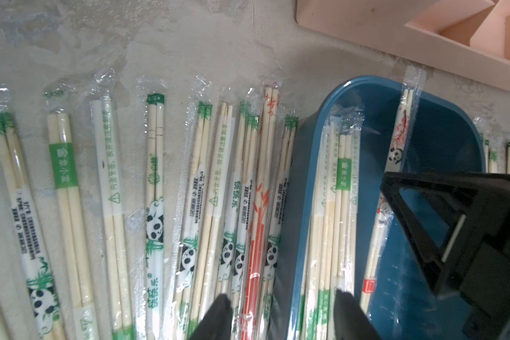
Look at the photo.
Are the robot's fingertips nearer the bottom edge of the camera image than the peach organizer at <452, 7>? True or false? true
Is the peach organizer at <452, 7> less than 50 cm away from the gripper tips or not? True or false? true
